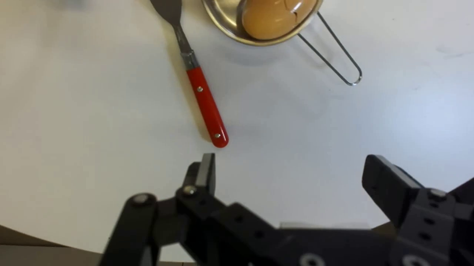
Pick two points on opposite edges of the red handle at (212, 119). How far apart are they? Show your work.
Real span ≈ 8.3 cm
Edges: (193, 68), (223, 147)
Apparent span = √((223 - 193)² + (147 - 68)²) = 85 px
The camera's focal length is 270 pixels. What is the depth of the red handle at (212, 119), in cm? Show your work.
Depth = focal length × real span / apparent span = 270 × 8.3 / 85 = 26.4 cm
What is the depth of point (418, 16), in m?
0.25
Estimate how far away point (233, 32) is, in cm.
23.6
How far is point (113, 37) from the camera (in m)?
0.25
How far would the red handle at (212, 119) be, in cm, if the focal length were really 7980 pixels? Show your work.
Depth = focal length × real span / apparent span = 7980 × 8.3 / 85 = 779.2 cm
